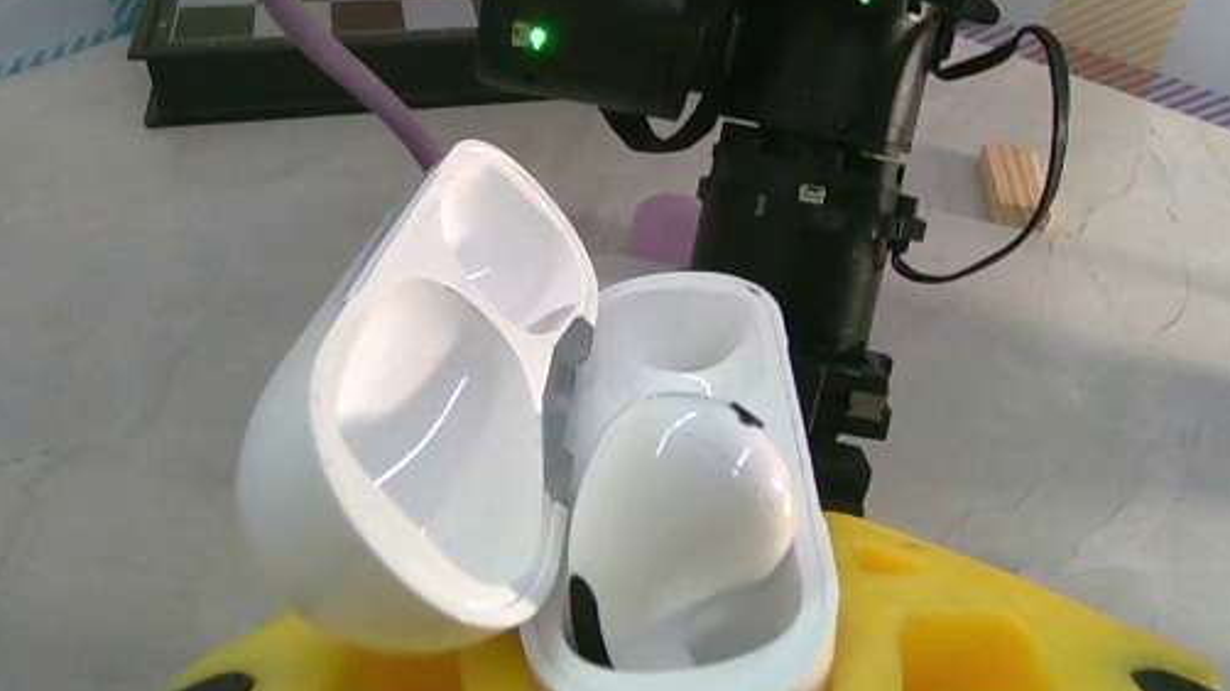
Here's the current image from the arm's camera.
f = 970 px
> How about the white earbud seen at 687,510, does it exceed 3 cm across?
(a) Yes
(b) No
b
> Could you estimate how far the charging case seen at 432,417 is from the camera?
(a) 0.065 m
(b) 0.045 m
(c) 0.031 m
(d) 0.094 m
a
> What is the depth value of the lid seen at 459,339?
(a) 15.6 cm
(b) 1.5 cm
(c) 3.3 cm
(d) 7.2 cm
d
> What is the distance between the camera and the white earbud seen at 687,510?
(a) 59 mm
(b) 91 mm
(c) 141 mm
a
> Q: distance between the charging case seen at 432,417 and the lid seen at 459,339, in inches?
0.3 in
